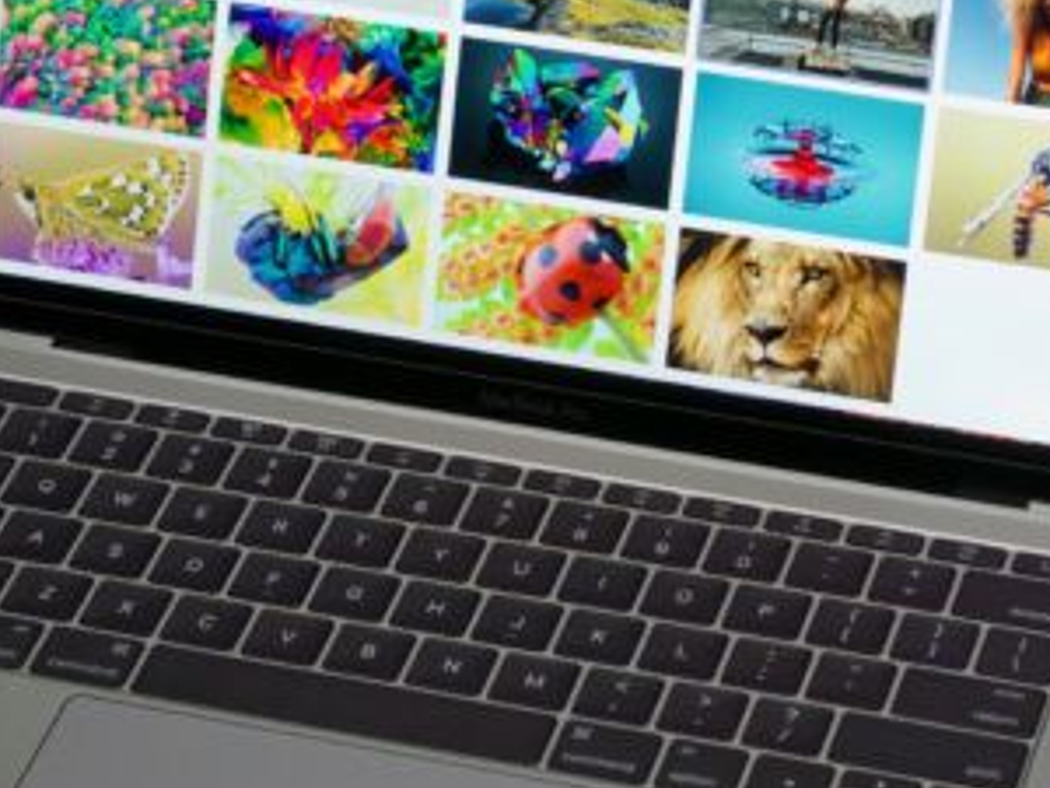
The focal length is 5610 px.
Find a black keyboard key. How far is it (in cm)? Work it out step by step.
Location: (348, 705)
Edge pixels: (141, 670), (547, 740)
Span in the image = sqrt((547 - 141)^2 + (740 - 670)^2) = 412 px
Actual span: about 9.0 cm
Depth = focal length * actual span / span in the image = 5610 * 9.0 / 412 = 122.5 cm
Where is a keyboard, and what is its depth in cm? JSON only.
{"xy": [463, 604], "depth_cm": 124.8}
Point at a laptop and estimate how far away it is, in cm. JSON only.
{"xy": [516, 330], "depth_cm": 130.8}
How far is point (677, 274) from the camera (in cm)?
130.2
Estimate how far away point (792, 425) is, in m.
1.290
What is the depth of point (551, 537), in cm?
126.6
